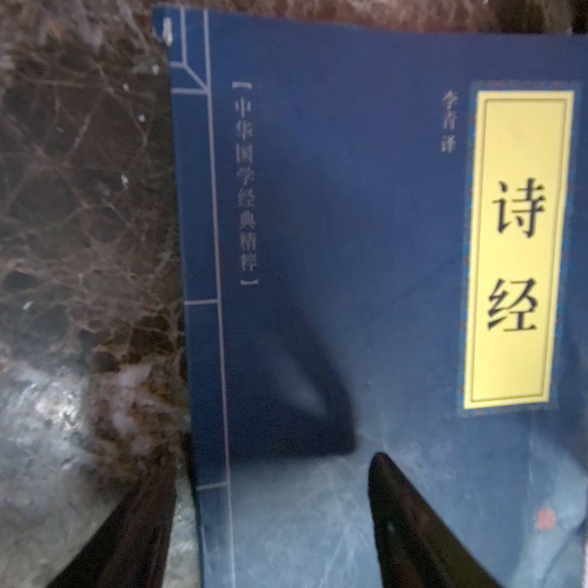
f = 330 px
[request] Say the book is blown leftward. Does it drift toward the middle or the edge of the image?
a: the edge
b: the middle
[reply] b: the middle
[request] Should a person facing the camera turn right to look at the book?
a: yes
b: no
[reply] b: no
